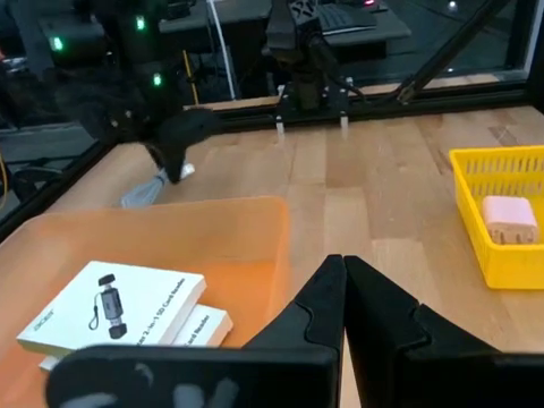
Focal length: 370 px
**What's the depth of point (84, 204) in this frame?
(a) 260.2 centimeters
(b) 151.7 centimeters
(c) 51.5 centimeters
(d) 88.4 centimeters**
c

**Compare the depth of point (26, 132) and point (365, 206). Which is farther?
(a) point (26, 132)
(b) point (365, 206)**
a

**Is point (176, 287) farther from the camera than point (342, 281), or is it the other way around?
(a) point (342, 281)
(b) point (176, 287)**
b

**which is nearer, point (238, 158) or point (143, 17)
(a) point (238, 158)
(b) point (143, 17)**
b

